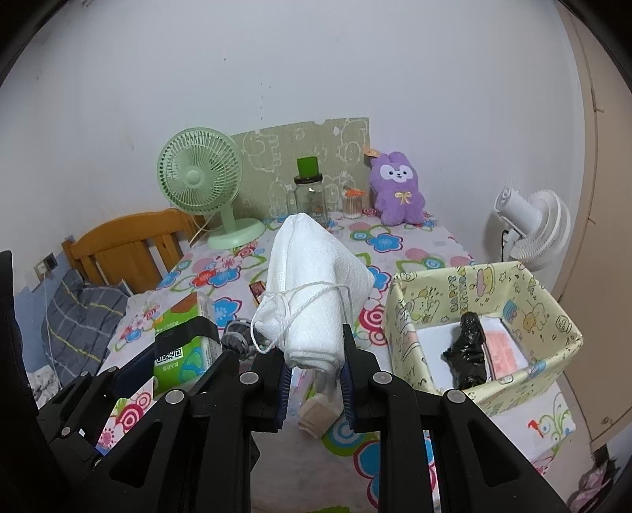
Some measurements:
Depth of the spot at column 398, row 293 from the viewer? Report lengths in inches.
The depth is 8.9in.
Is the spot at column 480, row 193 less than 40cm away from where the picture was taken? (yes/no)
No.
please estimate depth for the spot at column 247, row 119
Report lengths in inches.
Looks like 22.9in.
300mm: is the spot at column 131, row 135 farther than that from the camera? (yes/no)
Yes.
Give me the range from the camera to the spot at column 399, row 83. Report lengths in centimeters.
I'd say 50.2cm.
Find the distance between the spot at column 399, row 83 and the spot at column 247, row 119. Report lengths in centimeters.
Just about 45.0cm.
